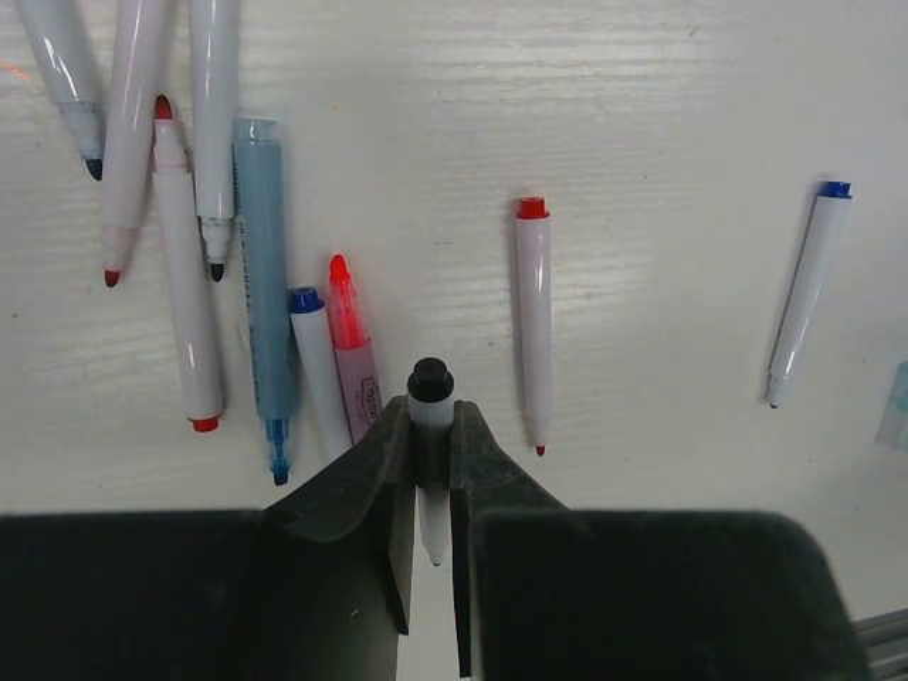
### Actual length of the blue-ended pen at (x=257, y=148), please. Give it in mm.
About 106 millimetres

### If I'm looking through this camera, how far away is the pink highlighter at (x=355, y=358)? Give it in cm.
About 16.1 centimetres

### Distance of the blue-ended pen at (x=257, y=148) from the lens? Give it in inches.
About 5.3 inches

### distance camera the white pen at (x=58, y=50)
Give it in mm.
About 121 millimetres

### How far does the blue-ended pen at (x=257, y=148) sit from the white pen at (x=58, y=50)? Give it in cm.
About 4.5 centimetres

